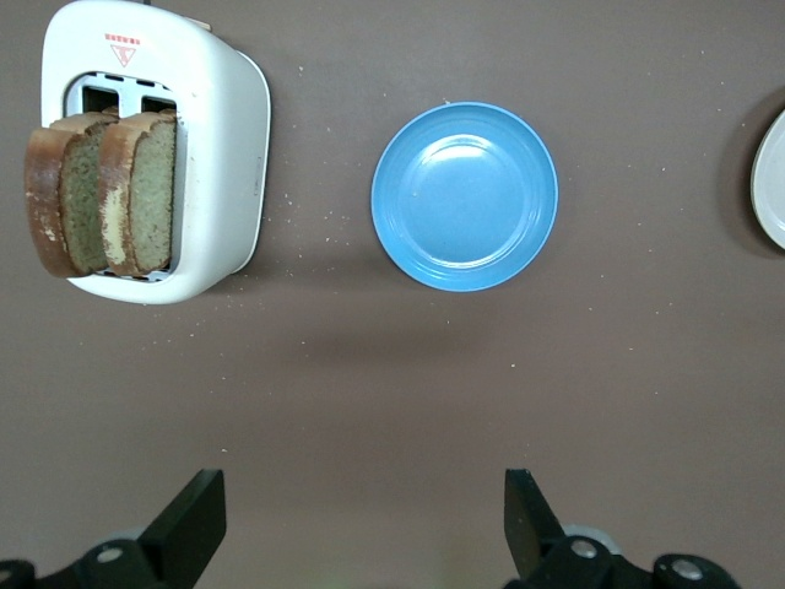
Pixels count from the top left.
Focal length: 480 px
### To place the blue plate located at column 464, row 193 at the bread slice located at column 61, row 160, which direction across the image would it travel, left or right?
left

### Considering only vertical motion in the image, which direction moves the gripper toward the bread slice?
up

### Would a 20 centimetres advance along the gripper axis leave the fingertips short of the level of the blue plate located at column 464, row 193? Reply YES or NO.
YES

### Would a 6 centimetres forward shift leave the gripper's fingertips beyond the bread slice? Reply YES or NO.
NO

